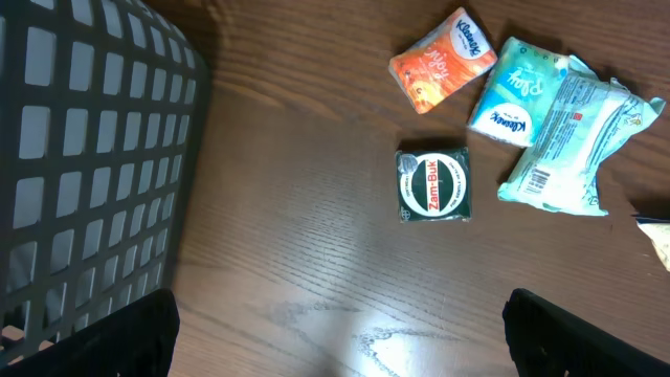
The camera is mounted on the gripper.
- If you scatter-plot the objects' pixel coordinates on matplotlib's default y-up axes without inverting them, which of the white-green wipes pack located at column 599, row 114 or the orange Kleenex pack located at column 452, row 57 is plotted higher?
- the white-green wipes pack
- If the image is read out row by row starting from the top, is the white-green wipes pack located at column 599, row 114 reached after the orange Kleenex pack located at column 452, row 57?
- yes
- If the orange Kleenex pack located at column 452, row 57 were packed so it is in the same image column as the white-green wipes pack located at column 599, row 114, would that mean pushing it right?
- yes
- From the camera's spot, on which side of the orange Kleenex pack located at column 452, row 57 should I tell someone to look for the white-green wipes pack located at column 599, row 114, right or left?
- right
